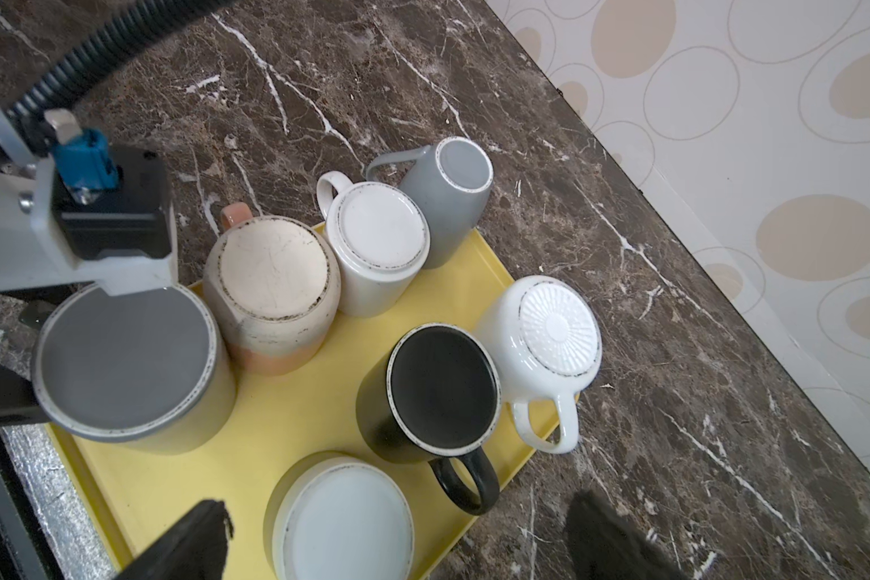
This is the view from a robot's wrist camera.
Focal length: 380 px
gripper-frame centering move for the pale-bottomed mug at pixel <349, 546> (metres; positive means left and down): 0.02, 0.10
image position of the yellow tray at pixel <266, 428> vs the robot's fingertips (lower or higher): higher
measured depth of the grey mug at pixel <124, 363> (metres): 0.18
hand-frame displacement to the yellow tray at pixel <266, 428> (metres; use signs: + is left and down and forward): 0.10, 0.13, 0.16
